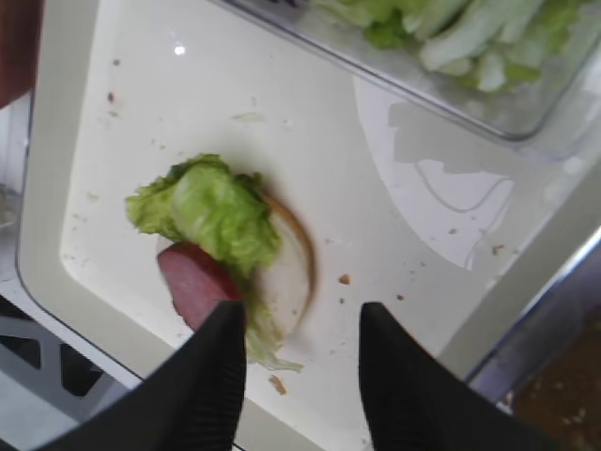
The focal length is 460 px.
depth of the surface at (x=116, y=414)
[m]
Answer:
around 0.070 m
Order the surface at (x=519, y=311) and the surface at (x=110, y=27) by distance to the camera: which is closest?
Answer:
the surface at (x=519, y=311)
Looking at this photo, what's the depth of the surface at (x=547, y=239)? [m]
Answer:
around 0.184 m
